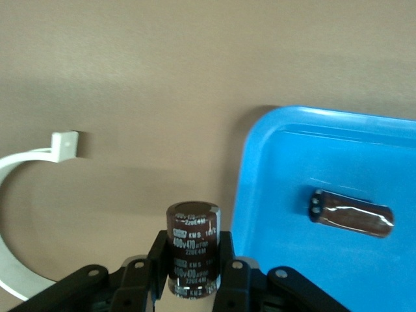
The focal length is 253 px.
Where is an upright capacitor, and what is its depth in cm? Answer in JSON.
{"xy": [193, 249], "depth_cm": 12.9}
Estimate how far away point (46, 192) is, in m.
0.247
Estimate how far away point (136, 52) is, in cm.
21.0
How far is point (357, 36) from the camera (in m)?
0.198
